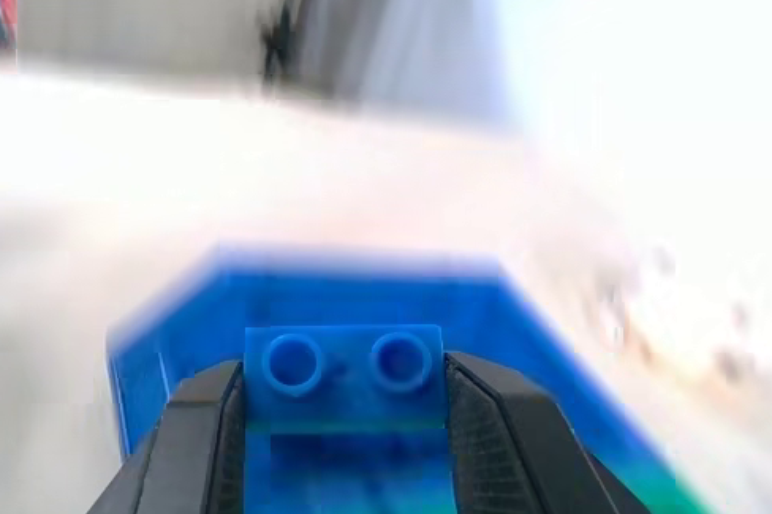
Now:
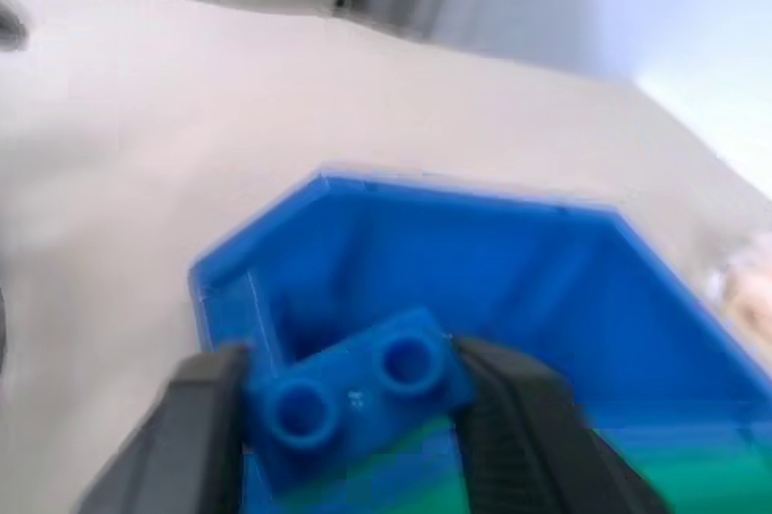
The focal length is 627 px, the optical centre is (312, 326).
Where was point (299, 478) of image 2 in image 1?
moved
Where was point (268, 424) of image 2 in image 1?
on the gripper
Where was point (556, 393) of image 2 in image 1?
on the gripper
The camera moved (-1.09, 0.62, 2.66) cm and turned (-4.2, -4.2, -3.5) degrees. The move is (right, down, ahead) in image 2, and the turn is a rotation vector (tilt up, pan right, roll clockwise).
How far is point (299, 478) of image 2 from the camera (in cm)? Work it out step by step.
In image 1: it moved, so can't triangulate
Depth by eye: about 8.6 cm
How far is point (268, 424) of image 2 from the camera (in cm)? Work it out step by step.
In image 1: it moves with the camera, so can't triangulate
Depth by eye: about 8.4 cm
